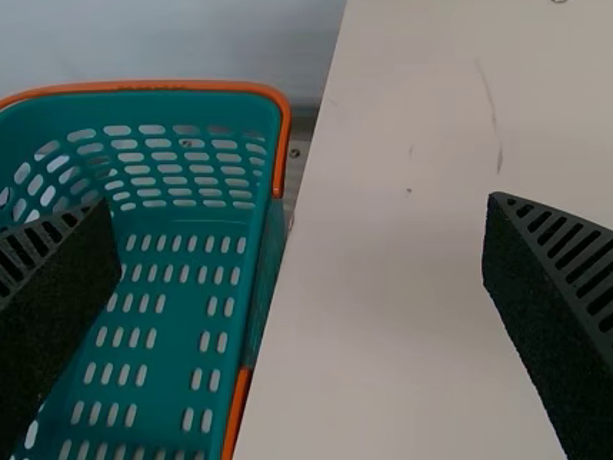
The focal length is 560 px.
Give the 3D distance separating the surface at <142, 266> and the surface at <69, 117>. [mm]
152
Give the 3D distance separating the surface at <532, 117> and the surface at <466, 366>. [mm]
192
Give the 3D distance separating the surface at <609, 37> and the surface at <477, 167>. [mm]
166
